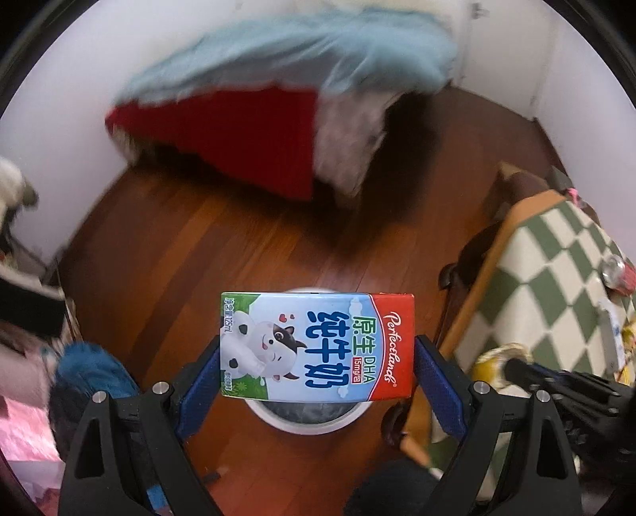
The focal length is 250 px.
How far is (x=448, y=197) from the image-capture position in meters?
0.88

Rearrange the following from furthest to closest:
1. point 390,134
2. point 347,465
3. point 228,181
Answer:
point 390,134 > point 228,181 > point 347,465

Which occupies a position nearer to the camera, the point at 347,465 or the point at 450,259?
the point at 347,465

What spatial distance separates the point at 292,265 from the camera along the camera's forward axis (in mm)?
778

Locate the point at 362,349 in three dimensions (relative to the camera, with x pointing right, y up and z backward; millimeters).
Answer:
(18, -35, -99)

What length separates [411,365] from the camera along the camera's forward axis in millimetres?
98

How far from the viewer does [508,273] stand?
268 millimetres

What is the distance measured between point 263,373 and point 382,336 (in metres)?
0.05

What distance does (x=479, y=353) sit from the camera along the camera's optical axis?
0.26 meters

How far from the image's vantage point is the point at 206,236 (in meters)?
0.86

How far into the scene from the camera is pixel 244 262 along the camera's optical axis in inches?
31.35

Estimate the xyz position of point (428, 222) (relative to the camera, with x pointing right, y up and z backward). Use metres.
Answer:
(0.399, 0.172, -0.825)

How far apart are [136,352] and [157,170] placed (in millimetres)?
1089

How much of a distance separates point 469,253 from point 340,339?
0.62 m

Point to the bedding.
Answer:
[286,52]

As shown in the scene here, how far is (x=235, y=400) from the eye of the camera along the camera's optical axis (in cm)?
58.2

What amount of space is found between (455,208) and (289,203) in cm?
66.9

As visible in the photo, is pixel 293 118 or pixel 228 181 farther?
pixel 228 181
